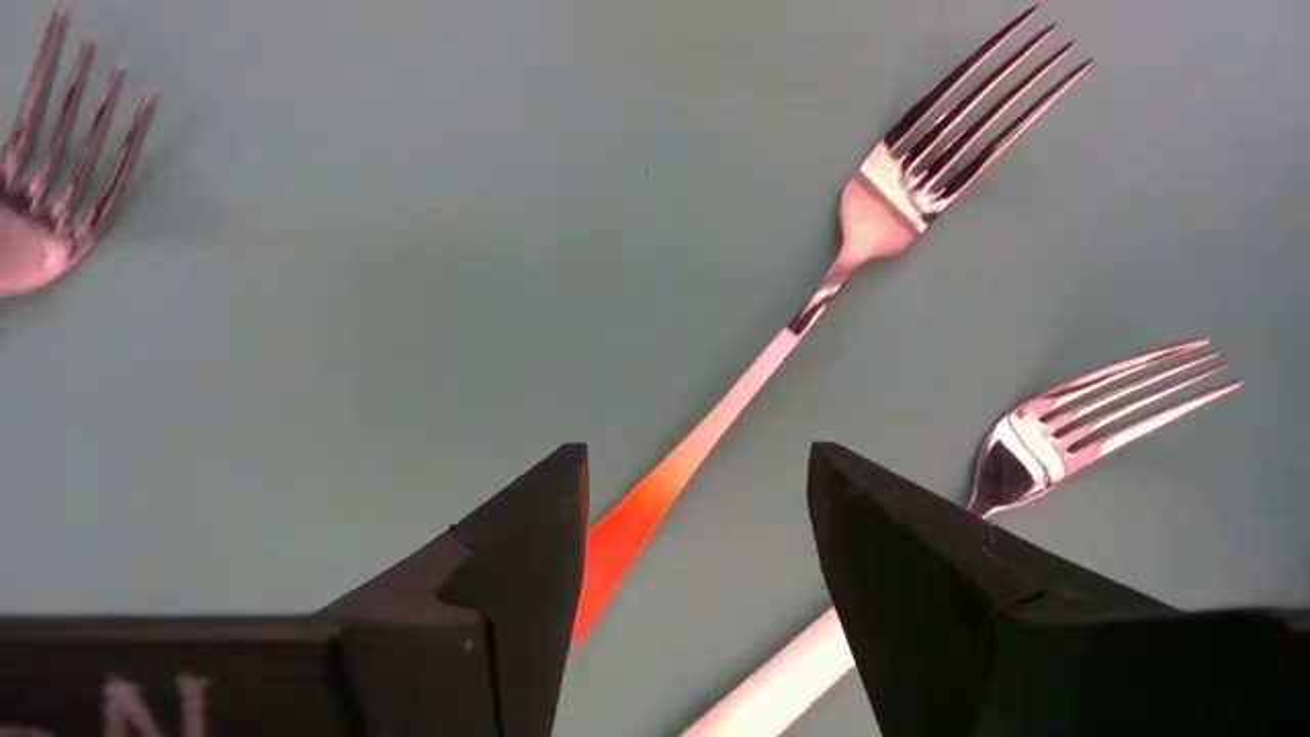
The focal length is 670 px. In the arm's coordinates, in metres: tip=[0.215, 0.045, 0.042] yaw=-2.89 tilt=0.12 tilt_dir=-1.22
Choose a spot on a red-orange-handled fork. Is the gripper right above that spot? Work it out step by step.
Red-orange-handled fork: pixel (821, 308)
Where the gripper would land: (696, 381)
Gap right in the image ~ 0.030 m
Gap up in the image ~ 0.018 m
Image right, in the arm's axes = (cos(yaw), sin(yaw)) = (cos(-2.89), sin(-2.89)) = (-0.969, -0.249)
Image up, in the arm's axes = (-sin(yaw), cos(yaw)) = (0.249, -0.969)
Move = gap right * image right + gap up * image up = 0.030 * (-0.969, -0.249) + 0.018 * (0.249, -0.969) = (-0.025, -0.025) m
Target = tip + move = (0.215, 0.045) + (-0.025, -0.025) = (0.190, 0.020) m
Length of the move = sqrt((-0.025)**2 + (-0.025)**2) = 0.035 m
Lined up (within 0.02 m)? 0.035 >= 0.02, so no
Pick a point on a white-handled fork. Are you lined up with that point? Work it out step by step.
White-handled fork: pixel (1024, 461)
Where the gripper would land: (696, 381)
Gap right in the image ~ 0.085 m
Gap up in the image ~ -0.021 m
Image right, in the arm's axes = (cos(yaw), sin(yaw)) = (cos(-2.89), sin(-2.89)) = (-0.969, -0.249)
Image up, in the arm's axes = (-sin(yaw), cos(yaw)) = (0.249, -0.969)
Move = gap right * image right + gap up * image up = 0.085 * (-0.969, -0.249) + (-0.021) * (0.249, -0.969) = (-0.088, -0.001) m
Target = tip + move = (0.215, 0.045) + (-0.088, -0.001) = (0.127, 0.044) m
Length of the move = sqrt((-0.088)**2 + (-0.001)**2) = 0.088 m
Lined up (within 0.02 m)? 0.088 >= 0.02, so no
